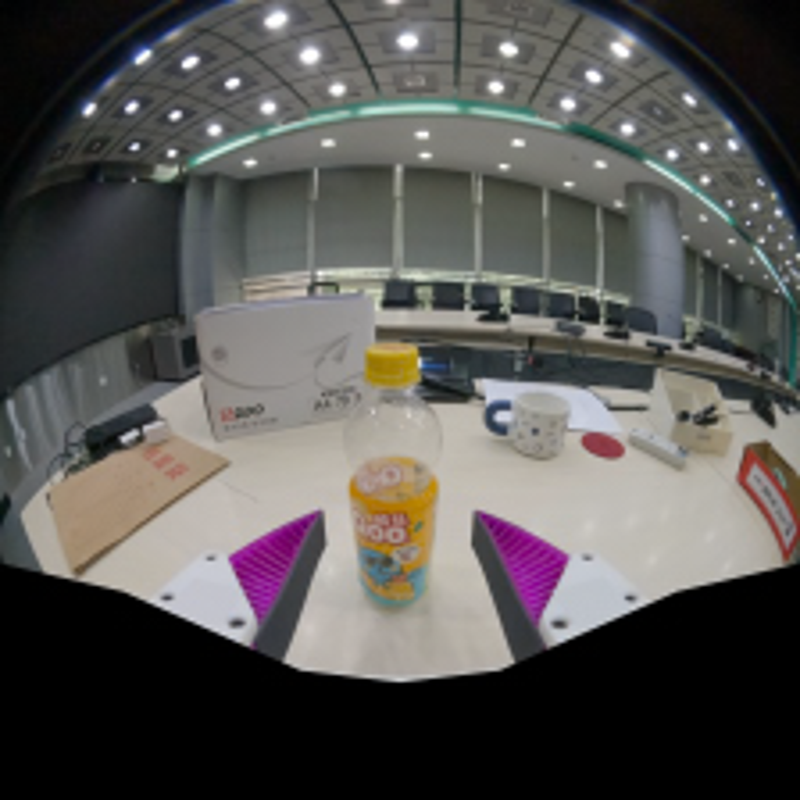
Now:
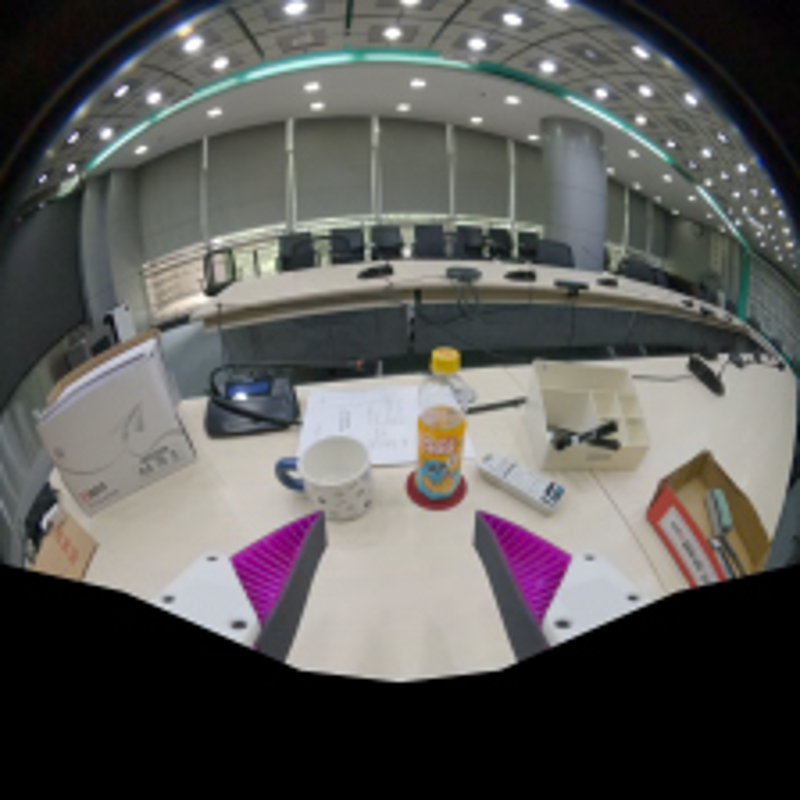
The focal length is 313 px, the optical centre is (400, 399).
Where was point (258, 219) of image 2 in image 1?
[364, 259]
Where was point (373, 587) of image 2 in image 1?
[579, 500]
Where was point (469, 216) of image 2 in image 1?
[561, 282]
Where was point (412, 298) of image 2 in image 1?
[526, 344]
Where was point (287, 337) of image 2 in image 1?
hidden
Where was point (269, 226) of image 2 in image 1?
[375, 268]
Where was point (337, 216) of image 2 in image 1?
[440, 268]
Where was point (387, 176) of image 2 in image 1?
[488, 235]
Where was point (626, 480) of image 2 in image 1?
[720, 459]
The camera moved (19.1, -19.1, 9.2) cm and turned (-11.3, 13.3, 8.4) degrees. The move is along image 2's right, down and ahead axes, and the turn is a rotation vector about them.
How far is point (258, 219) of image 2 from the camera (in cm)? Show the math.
Same point in image 1: (364, 259)
Lens distortion: too large to triangulate
Depth: about 381.5 cm
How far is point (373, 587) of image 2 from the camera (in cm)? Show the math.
Same point in image 1: (579, 500)
Lens distortion: too large to triangulate
Depth: about 31.7 cm
